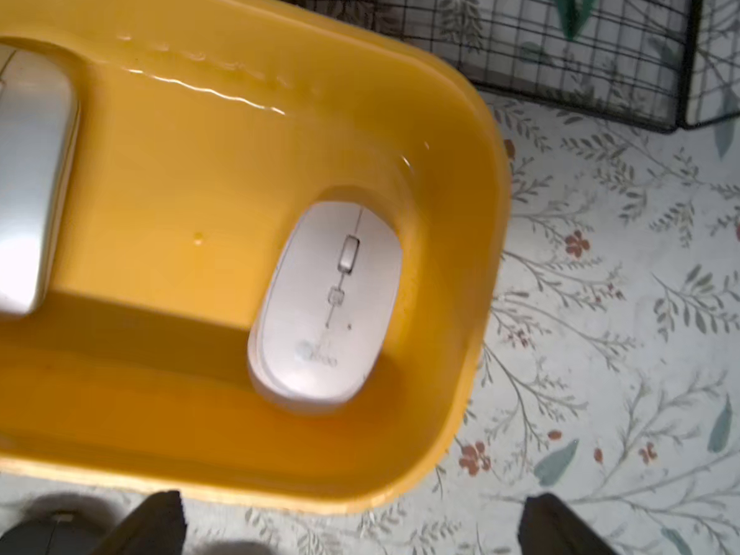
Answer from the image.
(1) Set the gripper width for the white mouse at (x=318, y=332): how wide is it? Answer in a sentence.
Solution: That'd be about 5.9 centimeters.
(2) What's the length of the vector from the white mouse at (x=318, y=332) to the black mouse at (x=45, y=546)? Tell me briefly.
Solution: 15.8 centimeters
